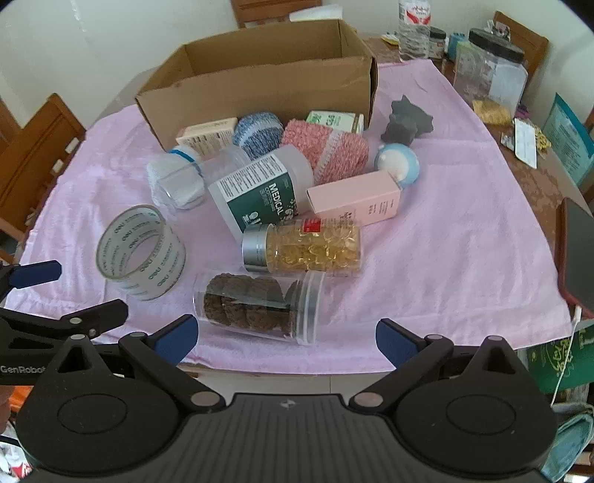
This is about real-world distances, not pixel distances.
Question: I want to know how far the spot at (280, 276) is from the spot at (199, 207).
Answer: 14.8 cm

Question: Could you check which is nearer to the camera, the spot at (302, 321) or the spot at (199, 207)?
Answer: the spot at (302, 321)

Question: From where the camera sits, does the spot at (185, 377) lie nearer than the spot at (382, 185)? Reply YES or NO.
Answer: YES

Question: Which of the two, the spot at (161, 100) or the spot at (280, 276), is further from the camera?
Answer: the spot at (161, 100)

